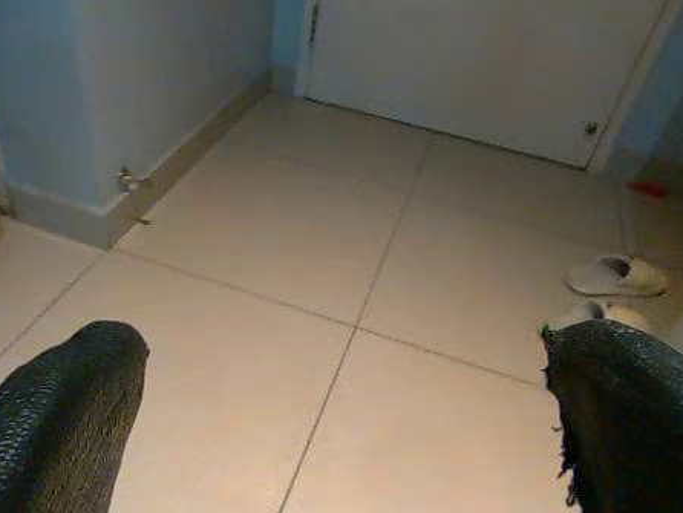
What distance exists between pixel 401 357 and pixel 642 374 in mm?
1019

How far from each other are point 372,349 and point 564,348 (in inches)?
39.32

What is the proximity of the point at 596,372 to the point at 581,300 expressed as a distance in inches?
48.95

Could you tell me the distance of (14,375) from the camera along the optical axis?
0.066m

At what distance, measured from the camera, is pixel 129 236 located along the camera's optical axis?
123.0cm

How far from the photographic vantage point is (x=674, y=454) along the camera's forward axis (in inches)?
2.81

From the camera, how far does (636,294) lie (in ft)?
4.219

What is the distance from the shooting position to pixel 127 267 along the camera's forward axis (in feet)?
3.808

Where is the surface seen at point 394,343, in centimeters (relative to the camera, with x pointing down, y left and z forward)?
(15.6, -9.3, 110.3)

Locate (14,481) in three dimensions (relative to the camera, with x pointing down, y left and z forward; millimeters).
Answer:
(22, 32, 58)

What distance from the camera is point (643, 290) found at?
129.6cm

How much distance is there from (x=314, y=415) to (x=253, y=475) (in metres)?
0.139

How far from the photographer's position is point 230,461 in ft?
2.897

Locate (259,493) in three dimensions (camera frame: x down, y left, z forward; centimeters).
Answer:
(33.5, 11.6, 85.4)

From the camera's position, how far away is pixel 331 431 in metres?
0.949

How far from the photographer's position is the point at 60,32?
96.2 centimetres

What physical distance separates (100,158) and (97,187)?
0.061m
